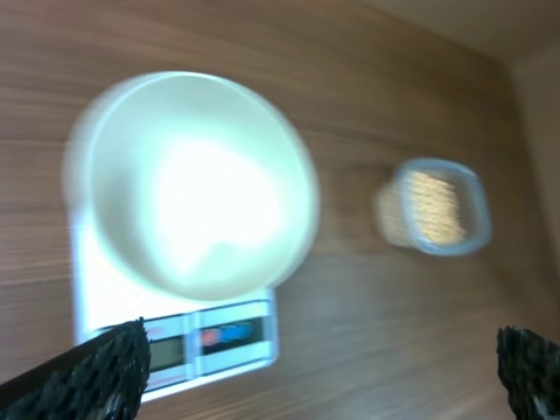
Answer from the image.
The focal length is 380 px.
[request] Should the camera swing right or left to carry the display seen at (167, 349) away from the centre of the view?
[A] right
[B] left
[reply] A
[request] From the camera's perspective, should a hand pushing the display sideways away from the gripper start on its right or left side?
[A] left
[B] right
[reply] B
